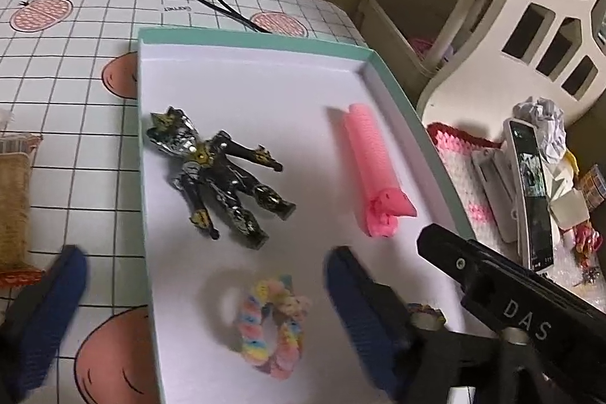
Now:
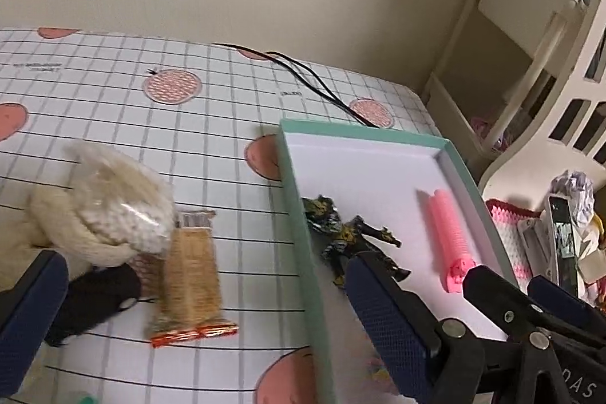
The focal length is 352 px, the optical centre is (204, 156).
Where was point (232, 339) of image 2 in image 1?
hidden
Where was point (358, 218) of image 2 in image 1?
[222, 135]
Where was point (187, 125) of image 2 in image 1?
[44, 49]
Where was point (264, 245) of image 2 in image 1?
[104, 174]
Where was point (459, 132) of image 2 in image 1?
[395, 50]
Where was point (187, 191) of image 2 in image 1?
[25, 119]
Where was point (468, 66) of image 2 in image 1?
out of view
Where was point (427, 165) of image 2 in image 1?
[346, 80]
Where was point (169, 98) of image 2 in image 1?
[34, 25]
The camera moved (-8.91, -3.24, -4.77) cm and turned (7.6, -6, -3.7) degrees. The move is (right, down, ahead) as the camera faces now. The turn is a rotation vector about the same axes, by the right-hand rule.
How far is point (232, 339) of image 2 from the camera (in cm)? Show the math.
Same point in image 1: hidden, so can't triangulate
Estimated depth ≈ 21.1 cm
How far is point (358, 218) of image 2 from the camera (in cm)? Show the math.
Same point in image 1: (222, 135)
Lens distortion: too large to triangulate
Estimated depth ≈ 25.5 cm
